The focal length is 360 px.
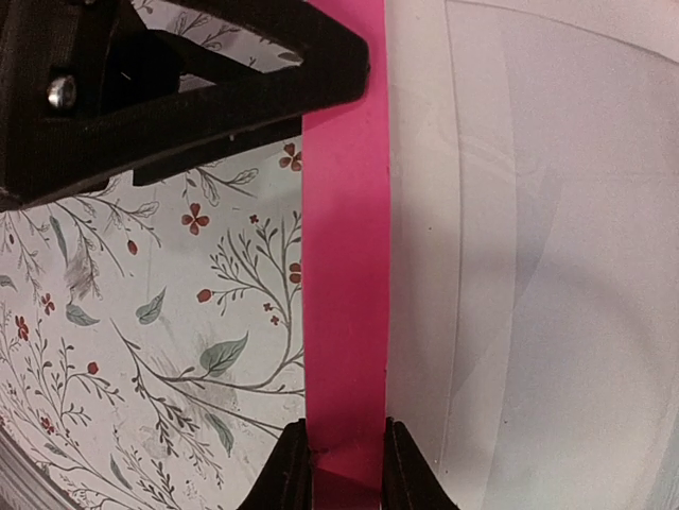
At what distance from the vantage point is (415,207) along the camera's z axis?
0.453 feet

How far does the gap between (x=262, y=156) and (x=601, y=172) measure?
0.497 ft

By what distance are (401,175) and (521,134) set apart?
2.15 inches

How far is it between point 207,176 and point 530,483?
219 millimetres

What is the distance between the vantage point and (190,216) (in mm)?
160

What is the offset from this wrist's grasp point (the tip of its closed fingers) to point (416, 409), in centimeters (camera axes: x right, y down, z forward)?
(3.1, 1.6, 5.2)

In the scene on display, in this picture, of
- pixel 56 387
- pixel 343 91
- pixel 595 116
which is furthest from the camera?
pixel 56 387

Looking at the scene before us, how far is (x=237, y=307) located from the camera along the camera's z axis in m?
0.16

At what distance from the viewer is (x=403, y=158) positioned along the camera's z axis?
0.14m

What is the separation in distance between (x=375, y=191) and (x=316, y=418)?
0.06 m

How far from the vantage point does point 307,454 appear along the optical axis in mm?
76

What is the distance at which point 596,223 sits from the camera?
13.0 cm

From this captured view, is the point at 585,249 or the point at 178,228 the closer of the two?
the point at 585,249

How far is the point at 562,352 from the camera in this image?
0.445 feet

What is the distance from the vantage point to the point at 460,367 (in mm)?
141

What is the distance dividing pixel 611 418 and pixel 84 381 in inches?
11.85

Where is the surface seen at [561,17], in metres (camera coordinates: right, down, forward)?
(0.106, -0.113, 0.126)

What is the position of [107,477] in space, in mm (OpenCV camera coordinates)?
(-164, 157, 182)

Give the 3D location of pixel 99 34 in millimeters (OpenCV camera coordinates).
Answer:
(-49, -44, 53)

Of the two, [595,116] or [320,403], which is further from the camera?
[595,116]

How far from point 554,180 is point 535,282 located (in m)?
0.04

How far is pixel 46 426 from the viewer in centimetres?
19.0

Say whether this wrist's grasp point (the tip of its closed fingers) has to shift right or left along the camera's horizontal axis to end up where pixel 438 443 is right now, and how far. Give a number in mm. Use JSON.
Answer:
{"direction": "right", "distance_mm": 42}

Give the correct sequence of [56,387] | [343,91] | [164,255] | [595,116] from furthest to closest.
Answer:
[56,387]
[164,255]
[595,116]
[343,91]

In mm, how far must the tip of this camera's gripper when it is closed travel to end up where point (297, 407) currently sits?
71

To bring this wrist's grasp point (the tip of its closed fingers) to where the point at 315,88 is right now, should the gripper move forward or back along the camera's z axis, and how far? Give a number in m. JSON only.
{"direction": "back", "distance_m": 0.019}

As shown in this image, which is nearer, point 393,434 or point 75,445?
point 393,434
